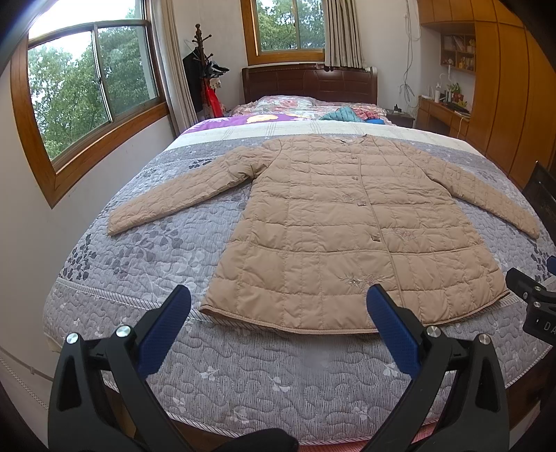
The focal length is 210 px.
depth to the dark wooden headboard (inches): 90
the tan quilted coat at (334, 223) ↔ the surface at (341, 305) distance (inches): 6
the grey floral quilt at (146, 250) observed depth (inches): 14
Distance (the surface at (149, 96), the coat rack at (202, 70)) (inches): 26
